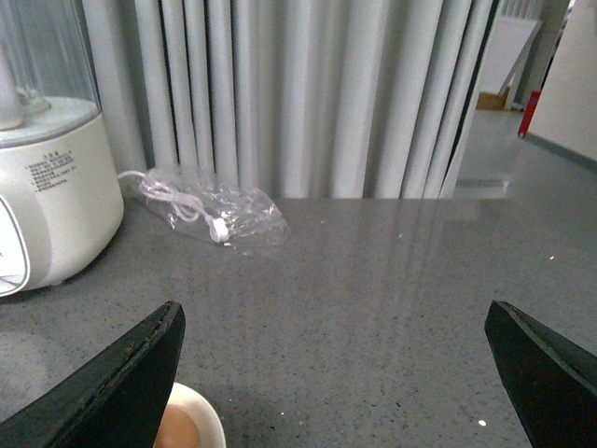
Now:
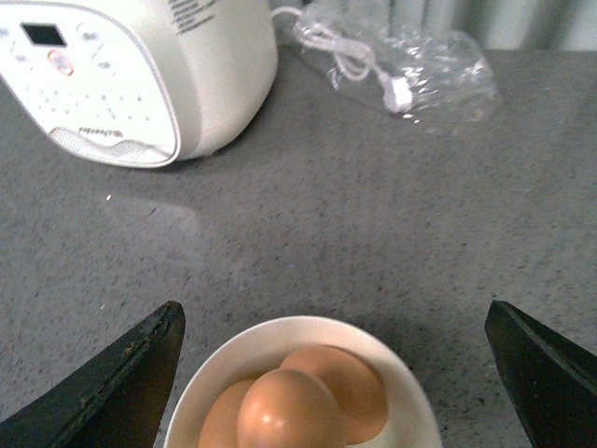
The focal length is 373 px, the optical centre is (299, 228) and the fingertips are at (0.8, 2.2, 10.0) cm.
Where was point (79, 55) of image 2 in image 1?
out of view
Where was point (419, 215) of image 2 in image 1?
[233, 310]
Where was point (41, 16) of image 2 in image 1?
out of view
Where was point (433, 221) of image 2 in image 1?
[243, 314]
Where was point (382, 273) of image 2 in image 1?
[204, 354]
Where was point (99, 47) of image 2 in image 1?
out of view
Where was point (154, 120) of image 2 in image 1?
[6, 256]
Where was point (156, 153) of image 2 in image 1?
[4, 284]
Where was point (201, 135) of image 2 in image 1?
[49, 267]
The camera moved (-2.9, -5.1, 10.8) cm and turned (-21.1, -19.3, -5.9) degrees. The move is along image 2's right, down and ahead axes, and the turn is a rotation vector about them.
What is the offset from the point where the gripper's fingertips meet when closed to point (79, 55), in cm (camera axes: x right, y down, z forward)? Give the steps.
In image 1: out of view, so can't triangulate
Depth ~ 25.0 cm
Right of the camera ~ -14.9 cm
Down from the camera ~ -11.8 cm
From the fingertips = (right, down, depth) - fingertips = (-14.9, -11.8, 25.0) - (0.8, 2.2, 10.0) = (-15.7, -14.0, 15.0) cm
Is that point where the fingertips would close? no
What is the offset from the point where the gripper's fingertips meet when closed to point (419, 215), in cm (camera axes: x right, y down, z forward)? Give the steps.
In image 1: (233, 310)
Lens distortion: small
Corrected for the turn = (233, 310) rotated by (21.1, 19.3, 5.9) degrees = (360, 169)
Disparity in x = 360 - 419 = -59 px
Pixels from centre = 360 - 299 = 61 px
Depth = (focal length * move right - pixels from centre * move ahead) / disparity = (373 * (-2.9) - 61 * 10.8) / (-59) = (-1081.7 - 658.8) / (-59) = -1740.5 / (-59) = 29.5 cm
Right of the camera = (x - centre x) * depth / focal length = (419 - 299) * 29.5 / 373 = 9.5 cm
Down from the camera = (y - centre y) * depth / focal length = (215 - 228) * 29.5 / 373 = -1.0 cm
From the fingertips = (right, down, depth) - fingertips = (9.5, -1.0, 29.5) - (0.8, 2.2, 10.0) = (8.7, -3.2, 19.5) cm
Is that point where the fingertips would close? no
